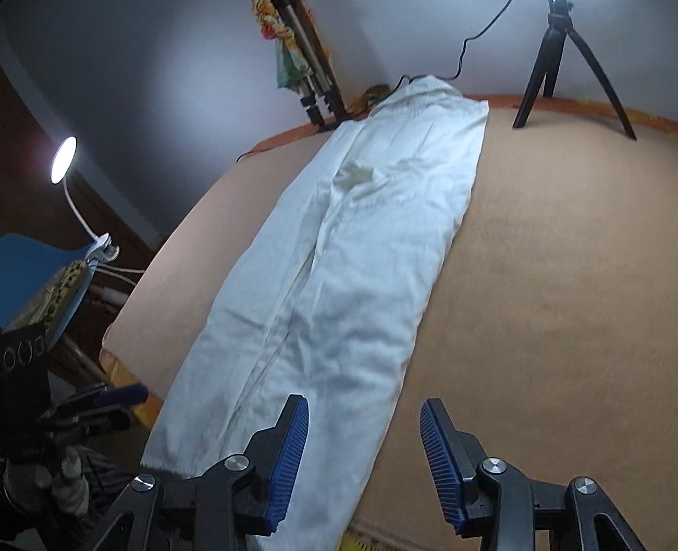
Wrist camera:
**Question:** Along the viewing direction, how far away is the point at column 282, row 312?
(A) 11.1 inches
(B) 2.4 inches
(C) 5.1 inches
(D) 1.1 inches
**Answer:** (A)

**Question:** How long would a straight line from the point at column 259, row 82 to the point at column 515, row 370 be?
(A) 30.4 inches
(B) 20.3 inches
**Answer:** (A)

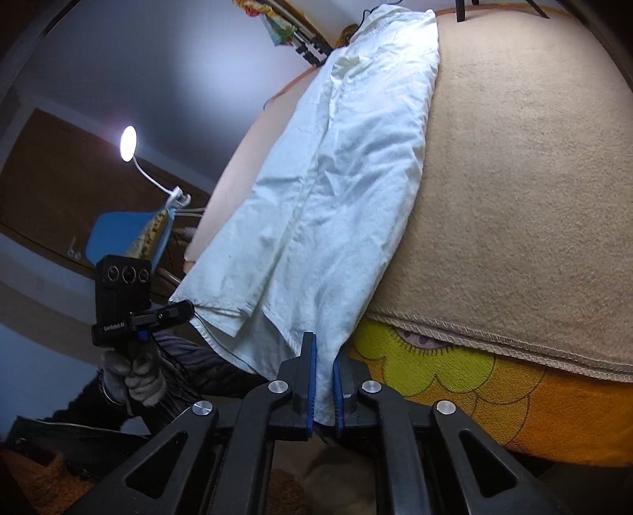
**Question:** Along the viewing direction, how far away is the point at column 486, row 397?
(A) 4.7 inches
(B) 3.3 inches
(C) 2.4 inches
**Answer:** (B)

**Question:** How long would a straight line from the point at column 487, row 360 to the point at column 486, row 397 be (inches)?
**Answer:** 0.7 inches.

